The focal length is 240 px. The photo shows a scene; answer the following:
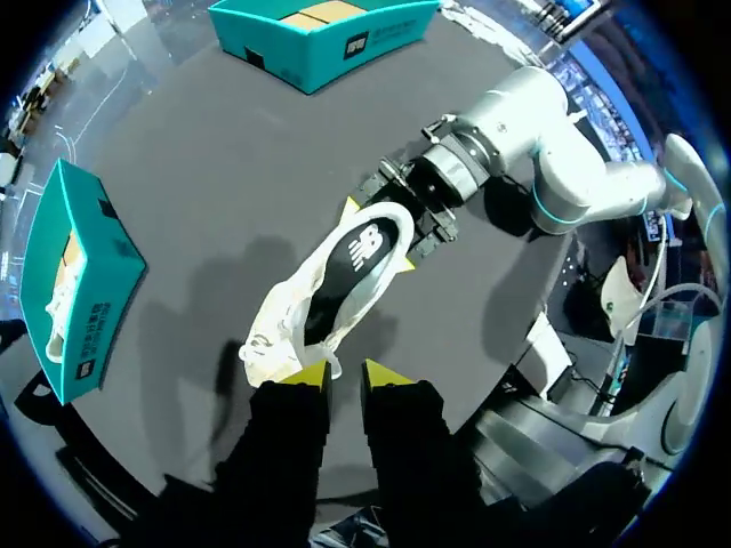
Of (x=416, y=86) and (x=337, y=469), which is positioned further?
(x=416, y=86)

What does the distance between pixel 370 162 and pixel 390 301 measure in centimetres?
21.4

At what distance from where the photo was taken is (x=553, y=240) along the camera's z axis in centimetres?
40.5

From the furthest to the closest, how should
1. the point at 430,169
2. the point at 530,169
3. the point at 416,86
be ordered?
the point at 530,169 > the point at 416,86 > the point at 430,169

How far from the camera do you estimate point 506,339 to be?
380mm

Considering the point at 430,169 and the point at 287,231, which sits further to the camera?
the point at 287,231

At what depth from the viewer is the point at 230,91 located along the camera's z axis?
30.9 cm

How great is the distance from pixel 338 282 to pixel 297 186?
0.505ft

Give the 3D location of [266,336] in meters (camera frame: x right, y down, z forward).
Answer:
(-0.106, 0.074, 0.262)

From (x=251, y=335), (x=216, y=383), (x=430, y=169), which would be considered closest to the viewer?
(x=430, y=169)

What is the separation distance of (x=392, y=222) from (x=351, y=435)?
13.34 inches

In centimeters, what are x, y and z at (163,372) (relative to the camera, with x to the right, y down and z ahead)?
(-33.2, 17.1, 28.8)

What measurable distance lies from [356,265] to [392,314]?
9.8cm

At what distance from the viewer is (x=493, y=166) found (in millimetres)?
235

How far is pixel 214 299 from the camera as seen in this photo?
30.9 cm

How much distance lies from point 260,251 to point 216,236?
76 mm

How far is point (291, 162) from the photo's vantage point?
0.328m

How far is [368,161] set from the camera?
1.136 feet

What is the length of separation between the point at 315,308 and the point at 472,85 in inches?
22.95

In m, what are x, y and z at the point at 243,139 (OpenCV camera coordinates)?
(-0.183, -0.215, 0.316)

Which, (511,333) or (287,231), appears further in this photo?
(511,333)

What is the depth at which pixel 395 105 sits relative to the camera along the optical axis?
35.5 cm

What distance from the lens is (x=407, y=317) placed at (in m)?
0.351
